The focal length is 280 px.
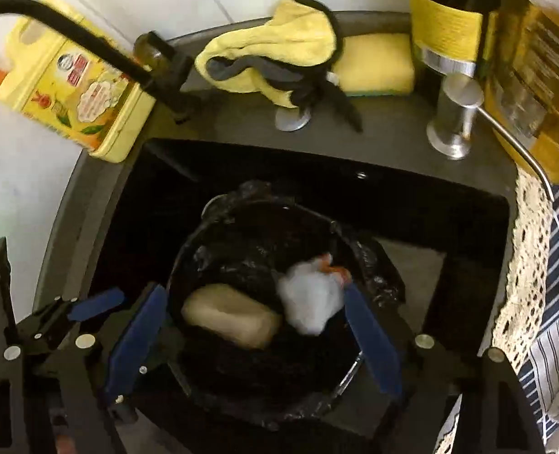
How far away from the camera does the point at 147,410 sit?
23.0 centimetres

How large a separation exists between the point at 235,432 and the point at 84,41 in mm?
409

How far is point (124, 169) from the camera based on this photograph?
1.060 ft

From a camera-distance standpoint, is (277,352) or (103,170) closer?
(277,352)

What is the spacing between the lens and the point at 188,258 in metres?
0.33

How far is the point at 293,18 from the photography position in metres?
0.20

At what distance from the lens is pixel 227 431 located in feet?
0.77

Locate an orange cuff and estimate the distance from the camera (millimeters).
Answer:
(338, 271), 285 millimeters

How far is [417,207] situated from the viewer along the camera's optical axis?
0.23m

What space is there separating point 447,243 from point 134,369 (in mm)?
321

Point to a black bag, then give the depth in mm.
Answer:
(220,203), 320 mm

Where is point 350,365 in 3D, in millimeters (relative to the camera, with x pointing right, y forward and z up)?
(65, 220, -122)

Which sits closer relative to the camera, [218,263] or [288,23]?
[288,23]

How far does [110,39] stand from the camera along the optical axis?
0.802 feet

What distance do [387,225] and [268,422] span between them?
0.24m

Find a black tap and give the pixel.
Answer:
(24, 5)

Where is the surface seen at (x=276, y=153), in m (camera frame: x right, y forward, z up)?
(-0.002, 0.248, 0.066)

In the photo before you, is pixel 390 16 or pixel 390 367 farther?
pixel 390 16

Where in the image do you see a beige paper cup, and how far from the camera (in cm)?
(234, 316), 30.9 cm

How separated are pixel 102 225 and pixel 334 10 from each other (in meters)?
0.37

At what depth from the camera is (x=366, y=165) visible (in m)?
0.21

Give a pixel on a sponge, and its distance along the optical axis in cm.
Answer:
(374,66), 19.4 cm
